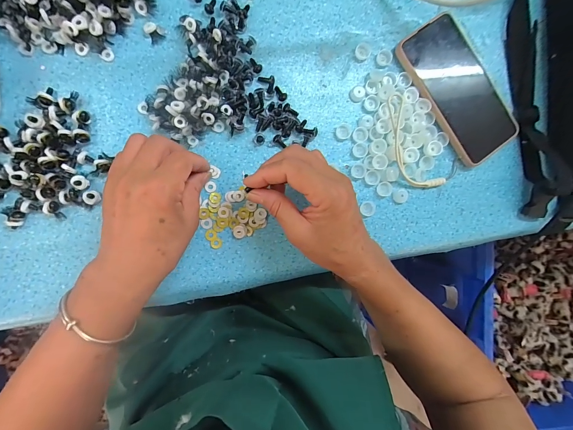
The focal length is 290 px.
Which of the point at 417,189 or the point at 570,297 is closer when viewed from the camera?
the point at 417,189

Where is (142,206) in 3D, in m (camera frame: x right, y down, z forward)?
(-0.107, -0.007, 0.217)

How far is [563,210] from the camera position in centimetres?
34.7

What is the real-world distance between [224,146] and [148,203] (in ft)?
0.381

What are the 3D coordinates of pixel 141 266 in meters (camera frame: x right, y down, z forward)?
(-0.111, 0.039, 0.223)

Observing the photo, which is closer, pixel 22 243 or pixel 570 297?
pixel 22 243

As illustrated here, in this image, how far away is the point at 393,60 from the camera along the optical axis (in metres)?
0.326

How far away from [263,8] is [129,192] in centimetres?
23.9

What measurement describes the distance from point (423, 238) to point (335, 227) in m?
0.165

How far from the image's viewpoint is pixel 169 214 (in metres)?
0.225

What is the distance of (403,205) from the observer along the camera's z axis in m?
0.337

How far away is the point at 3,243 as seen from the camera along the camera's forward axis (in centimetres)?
27.5

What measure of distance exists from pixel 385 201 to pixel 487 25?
237mm

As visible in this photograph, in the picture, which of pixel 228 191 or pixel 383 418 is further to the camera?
pixel 228 191

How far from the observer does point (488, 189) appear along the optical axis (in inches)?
13.77

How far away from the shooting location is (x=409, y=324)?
290 millimetres

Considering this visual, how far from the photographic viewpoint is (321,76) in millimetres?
318

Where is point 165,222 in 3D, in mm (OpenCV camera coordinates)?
(-93, 6, 225)

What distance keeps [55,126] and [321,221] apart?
26.0cm

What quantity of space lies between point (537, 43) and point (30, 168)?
0.555m

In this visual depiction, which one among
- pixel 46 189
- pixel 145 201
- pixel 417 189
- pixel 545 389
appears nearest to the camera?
pixel 145 201

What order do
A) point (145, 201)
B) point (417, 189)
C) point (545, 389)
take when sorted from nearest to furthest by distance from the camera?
point (145, 201), point (417, 189), point (545, 389)

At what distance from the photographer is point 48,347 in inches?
8.74
